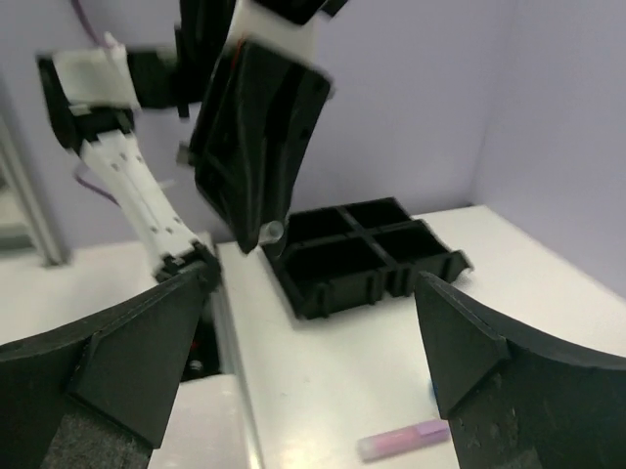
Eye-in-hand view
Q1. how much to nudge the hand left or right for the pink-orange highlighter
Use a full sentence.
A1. Compared with the fingertips, the pink-orange highlighter sits off to the side by 4.7 in to the right.

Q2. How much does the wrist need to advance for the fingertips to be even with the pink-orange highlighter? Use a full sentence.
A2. For the fingertips to be even with the pink-orange highlighter, the arm must advance 1.0 in.

